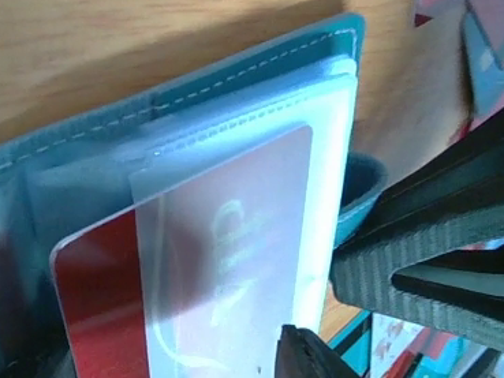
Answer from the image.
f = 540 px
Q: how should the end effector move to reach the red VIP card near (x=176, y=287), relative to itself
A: left by 0.0 cm, up by 1.1 cm, forward by 0.5 cm
